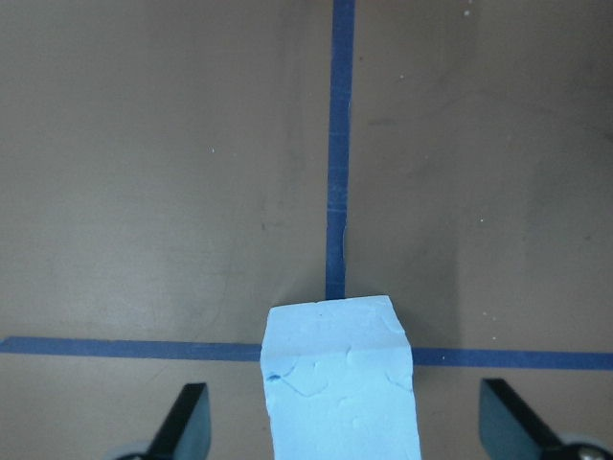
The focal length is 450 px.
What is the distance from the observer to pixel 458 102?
20.7 cm

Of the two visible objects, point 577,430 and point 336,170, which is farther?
point 577,430

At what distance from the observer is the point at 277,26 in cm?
20.2

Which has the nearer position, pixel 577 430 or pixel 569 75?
pixel 569 75

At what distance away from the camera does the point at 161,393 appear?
9.42 inches

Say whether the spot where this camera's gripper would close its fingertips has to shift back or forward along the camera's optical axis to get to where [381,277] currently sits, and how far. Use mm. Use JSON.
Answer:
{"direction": "forward", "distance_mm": 64}

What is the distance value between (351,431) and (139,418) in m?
0.13

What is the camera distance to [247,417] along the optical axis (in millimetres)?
241

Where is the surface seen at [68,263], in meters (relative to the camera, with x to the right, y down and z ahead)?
(-0.122, 0.017, 0.226)

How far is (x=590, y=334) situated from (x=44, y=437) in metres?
0.30

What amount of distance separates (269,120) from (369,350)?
113 millimetres

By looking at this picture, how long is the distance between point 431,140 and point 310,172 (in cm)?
5.9

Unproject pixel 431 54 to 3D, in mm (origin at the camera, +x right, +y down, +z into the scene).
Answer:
(56, -80, 203)

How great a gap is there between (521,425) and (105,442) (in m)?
0.22

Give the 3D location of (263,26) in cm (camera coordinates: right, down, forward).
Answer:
(-2.0, -9.2, 20.2)

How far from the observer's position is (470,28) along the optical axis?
0.657 feet

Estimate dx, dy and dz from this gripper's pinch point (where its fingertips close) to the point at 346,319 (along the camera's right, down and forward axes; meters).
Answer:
(0.005, -0.017, 0.041)

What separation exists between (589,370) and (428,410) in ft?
0.28

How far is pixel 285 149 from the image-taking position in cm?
21.3

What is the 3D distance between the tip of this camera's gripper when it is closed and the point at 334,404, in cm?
1.7

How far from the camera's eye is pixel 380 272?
22.4cm

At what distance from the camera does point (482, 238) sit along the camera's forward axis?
219 millimetres

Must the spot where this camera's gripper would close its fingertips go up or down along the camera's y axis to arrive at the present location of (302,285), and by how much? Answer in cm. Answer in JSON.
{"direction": "up", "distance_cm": 3.0}

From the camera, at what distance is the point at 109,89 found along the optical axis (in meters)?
0.21
